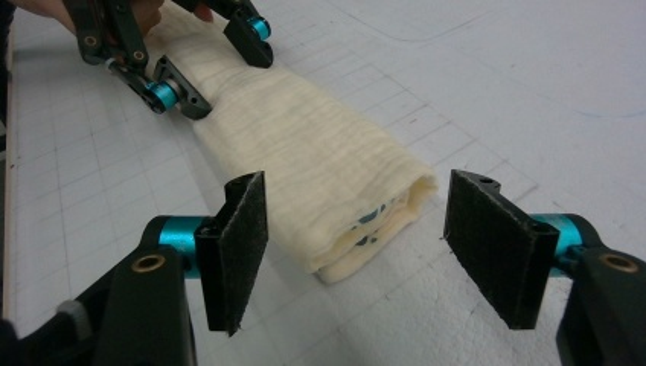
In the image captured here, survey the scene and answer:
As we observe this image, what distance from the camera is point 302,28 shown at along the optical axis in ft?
0.931

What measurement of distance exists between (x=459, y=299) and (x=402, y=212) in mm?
42

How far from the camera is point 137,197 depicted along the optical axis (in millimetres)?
186

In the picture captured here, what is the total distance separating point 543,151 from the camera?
0.573 feet

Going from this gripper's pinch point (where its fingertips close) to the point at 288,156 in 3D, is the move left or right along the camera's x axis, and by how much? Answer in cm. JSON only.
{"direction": "left", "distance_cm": 2.5}

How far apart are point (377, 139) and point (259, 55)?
0.124 meters

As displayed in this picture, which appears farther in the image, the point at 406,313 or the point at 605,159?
the point at 605,159

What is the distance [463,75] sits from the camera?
22.1 centimetres

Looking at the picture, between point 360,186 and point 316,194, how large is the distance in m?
0.018

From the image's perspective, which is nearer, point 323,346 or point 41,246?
point 323,346

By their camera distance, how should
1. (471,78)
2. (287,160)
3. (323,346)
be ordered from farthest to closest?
(471,78)
(287,160)
(323,346)

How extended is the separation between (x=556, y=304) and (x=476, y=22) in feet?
0.741

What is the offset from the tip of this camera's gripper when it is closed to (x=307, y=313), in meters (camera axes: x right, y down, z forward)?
(-0.015, 0.047, 0.024)

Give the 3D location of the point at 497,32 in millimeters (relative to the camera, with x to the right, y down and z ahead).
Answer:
(132, -113, 249)

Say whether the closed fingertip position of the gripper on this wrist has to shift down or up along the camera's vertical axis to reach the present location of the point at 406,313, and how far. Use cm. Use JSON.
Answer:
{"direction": "down", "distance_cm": 4.6}

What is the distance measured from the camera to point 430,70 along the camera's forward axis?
0.228 m

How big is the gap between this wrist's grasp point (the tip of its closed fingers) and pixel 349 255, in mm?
38

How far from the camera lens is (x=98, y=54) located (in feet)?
0.611

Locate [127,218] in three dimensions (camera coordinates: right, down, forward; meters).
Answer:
(-0.105, 0.019, 0.177)

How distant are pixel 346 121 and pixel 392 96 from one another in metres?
0.062

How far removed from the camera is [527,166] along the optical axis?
17.0 centimetres

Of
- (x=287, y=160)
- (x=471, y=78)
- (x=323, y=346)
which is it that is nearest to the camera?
(x=323, y=346)

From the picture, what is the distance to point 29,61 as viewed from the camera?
299mm

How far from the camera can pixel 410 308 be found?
0.436 ft

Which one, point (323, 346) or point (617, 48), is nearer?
point (323, 346)

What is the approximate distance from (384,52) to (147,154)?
18.0 centimetres

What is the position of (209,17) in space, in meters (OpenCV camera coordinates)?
(-0.091, -0.132, 0.264)
